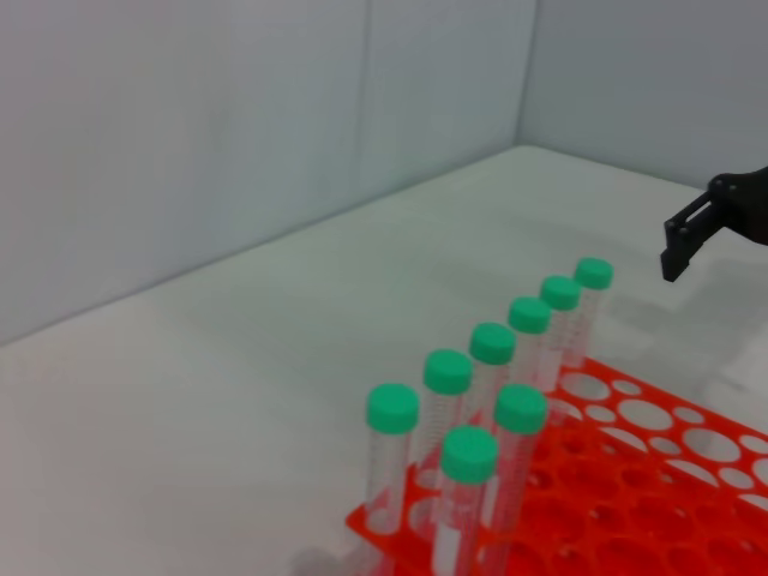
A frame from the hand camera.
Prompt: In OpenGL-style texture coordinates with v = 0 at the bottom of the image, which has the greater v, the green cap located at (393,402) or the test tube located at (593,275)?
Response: the test tube

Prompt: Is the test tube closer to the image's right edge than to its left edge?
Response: yes

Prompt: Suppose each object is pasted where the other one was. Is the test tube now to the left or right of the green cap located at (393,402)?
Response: left

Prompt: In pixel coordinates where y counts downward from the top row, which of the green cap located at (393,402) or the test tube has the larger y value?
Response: the green cap

